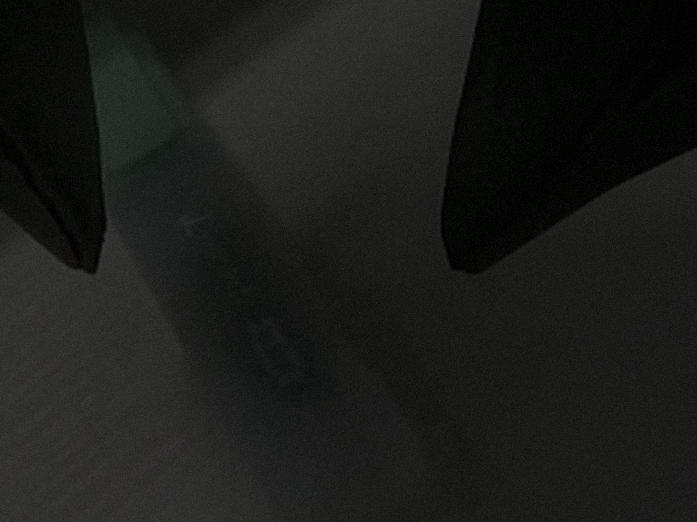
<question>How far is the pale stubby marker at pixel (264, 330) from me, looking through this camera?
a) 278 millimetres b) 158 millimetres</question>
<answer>b) 158 millimetres</answer>
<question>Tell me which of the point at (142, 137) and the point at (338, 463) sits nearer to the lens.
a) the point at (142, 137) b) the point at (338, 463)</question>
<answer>b) the point at (338, 463)</answer>
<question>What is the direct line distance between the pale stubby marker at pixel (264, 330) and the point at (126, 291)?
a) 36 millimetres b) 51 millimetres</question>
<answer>a) 36 millimetres</answer>
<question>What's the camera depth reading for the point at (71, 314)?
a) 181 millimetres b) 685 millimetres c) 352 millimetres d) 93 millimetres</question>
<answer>a) 181 millimetres</answer>
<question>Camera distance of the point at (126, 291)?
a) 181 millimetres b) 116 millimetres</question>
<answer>a) 181 millimetres</answer>
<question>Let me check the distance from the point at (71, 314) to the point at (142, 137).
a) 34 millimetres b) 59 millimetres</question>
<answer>a) 34 millimetres</answer>
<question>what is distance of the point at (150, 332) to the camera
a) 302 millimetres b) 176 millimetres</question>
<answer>b) 176 millimetres</answer>
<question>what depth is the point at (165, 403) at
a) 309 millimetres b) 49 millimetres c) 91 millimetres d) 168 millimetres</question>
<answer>d) 168 millimetres</answer>
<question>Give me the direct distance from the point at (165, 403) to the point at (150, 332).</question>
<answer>14 millimetres.</answer>
